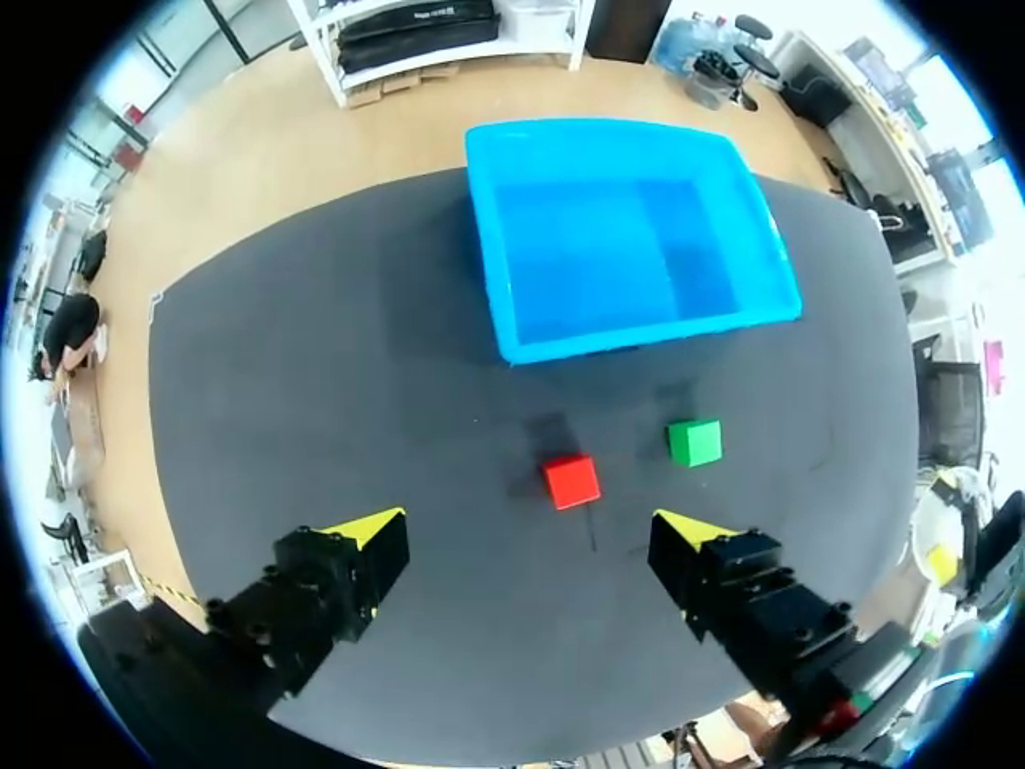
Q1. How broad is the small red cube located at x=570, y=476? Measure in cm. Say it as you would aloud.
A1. Three centimetres.

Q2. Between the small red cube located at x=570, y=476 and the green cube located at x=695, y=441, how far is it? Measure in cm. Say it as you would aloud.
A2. Nine centimetres.

